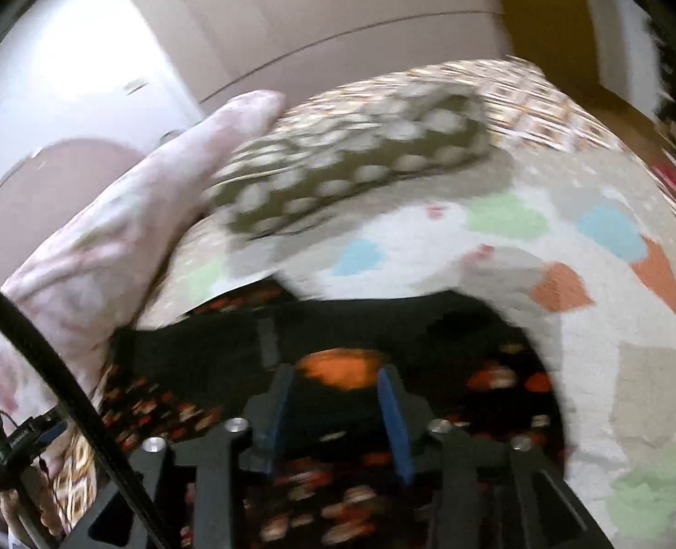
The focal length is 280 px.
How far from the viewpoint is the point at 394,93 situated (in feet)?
1.25

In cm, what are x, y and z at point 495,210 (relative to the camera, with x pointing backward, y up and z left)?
(-27.4, 7.4, -17.5)

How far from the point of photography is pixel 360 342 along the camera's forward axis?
0.20 meters

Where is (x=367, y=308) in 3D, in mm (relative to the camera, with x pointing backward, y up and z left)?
(-220, -27, -23)

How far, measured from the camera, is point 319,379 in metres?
0.19

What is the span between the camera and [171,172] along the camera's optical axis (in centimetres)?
49.2

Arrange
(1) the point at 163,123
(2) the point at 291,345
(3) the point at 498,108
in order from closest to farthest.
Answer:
1. (2) the point at 291,345
2. (3) the point at 498,108
3. (1) the point at 163,123

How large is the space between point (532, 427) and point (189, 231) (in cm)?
60.9

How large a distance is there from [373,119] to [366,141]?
0.06 m

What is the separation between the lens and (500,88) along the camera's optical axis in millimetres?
518

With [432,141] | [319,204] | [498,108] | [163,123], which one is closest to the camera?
[432,141]

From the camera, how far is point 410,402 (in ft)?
0.29

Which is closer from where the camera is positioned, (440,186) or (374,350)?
(374,350)

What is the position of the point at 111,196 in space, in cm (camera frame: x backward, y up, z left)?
(-38.9, 15.9, 42.6)

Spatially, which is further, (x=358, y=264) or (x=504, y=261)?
(x=358, y=264)

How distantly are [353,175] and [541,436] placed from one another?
326mm

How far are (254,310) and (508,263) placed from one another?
24.6 cm

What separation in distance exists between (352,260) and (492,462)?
10.41 inches

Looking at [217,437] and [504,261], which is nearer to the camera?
[217,437]

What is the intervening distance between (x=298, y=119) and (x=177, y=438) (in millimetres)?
912

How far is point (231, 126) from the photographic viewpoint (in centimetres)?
67.4

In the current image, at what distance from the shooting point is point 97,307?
35.9 centimetres

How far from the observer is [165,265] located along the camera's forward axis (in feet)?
1.70
